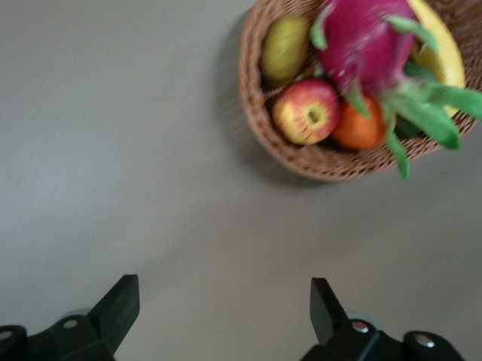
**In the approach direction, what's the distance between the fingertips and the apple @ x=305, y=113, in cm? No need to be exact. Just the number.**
16

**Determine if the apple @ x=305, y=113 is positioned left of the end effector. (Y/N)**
N

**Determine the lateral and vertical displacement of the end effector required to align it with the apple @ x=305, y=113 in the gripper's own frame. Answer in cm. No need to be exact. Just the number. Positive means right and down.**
8, -12

